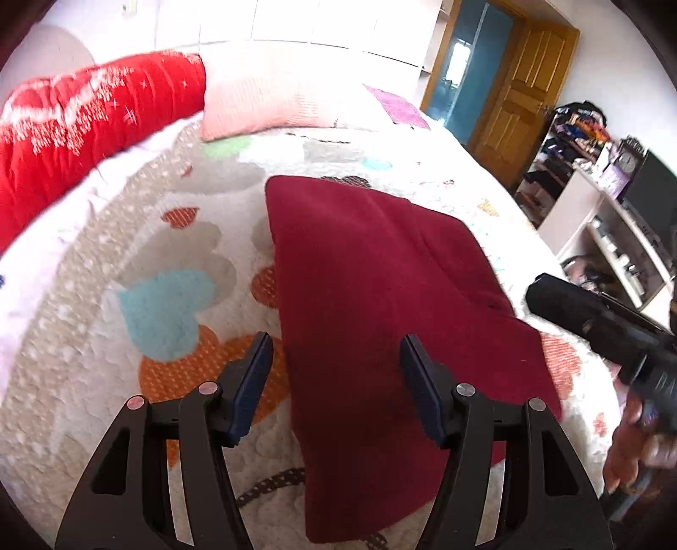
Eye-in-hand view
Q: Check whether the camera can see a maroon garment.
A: Yes
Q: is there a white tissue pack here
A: No
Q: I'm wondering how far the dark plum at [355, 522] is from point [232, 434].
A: I don't see a dark plum.
